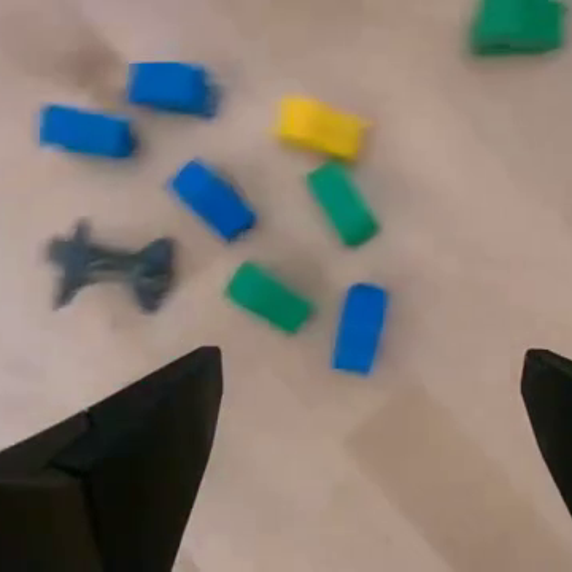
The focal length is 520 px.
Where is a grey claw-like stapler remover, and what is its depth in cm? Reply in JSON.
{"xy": [110, 266], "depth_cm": 24.5}
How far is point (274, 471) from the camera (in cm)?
24.5
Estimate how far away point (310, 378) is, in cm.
24.2
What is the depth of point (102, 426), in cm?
7.0
